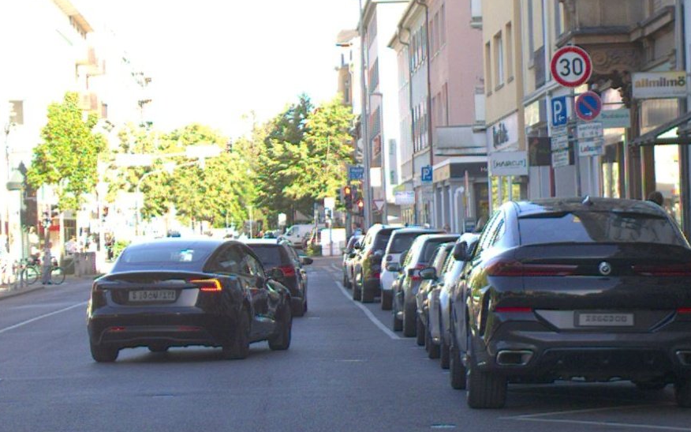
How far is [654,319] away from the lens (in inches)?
808

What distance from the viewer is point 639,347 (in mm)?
20603

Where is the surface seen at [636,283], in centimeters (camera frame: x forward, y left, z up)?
(2071, -222, -51)

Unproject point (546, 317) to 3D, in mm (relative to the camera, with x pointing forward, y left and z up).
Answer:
(20749, -1542, -777)

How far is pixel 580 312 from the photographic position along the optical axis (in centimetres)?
2066

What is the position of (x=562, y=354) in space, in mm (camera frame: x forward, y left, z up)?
(20621, -1654, -1052)

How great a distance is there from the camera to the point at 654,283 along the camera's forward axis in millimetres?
20633

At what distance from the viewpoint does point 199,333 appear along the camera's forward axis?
30.5m

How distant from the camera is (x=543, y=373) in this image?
20.8 meters

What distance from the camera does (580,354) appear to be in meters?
20.7

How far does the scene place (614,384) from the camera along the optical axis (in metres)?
21.2

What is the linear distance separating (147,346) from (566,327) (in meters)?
10.9

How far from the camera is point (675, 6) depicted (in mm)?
43793
